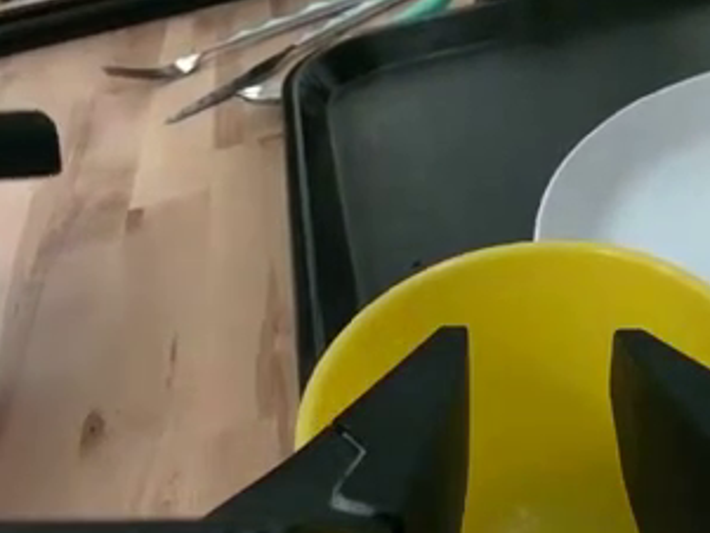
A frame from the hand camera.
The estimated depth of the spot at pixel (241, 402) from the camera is 11.4 in.
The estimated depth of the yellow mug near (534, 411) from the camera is 7.8 in.
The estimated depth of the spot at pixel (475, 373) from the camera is 7.5 in.
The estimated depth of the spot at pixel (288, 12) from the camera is 24.3 in.
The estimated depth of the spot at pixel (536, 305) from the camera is 7.2 in.
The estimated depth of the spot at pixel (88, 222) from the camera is 16.6 in.
